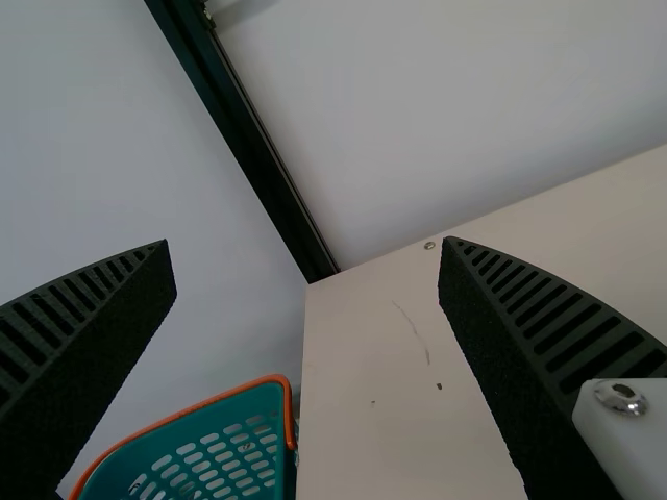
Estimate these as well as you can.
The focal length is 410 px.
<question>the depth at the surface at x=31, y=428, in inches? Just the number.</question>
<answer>2.7</answer>
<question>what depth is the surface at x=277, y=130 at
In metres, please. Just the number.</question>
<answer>0.501</answer>
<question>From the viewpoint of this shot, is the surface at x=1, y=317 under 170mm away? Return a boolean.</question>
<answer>True</answer>
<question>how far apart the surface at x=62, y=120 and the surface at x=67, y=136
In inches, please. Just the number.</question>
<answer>0.8</answer>
